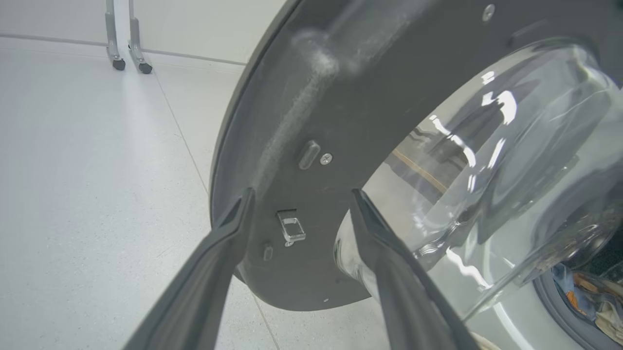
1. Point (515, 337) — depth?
It's about 42.6 cm away.
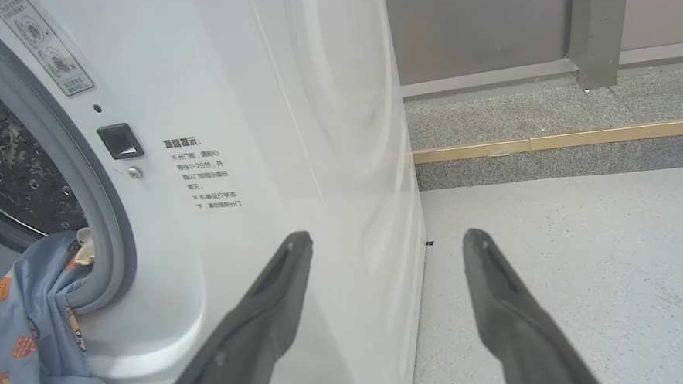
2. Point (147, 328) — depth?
It's about 39.4 cm away.
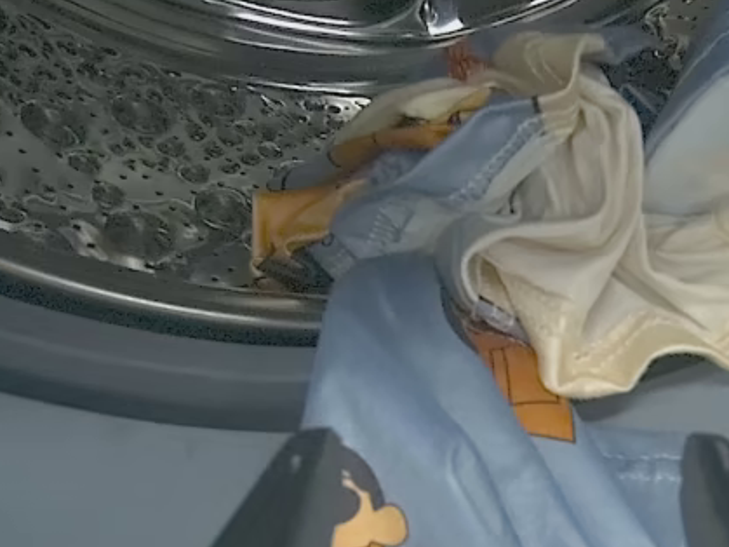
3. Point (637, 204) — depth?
It's about 20.7 cm away.
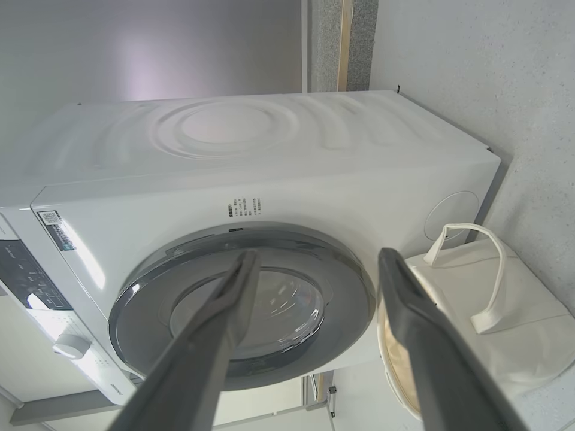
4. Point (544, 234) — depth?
It's about 42.8 cm away.
